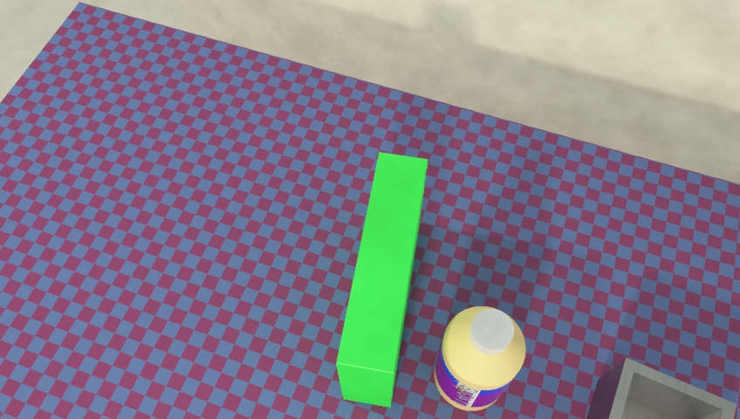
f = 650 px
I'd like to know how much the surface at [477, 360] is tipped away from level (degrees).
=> 55 deg
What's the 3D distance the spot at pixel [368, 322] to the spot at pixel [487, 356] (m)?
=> 0.089 m
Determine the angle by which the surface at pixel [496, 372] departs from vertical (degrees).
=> 35 deg
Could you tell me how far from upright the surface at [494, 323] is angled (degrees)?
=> 90 deg
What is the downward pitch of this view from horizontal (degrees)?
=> 62 deg
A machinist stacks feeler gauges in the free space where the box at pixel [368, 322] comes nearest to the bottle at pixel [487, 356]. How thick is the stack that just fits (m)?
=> 0.033 m
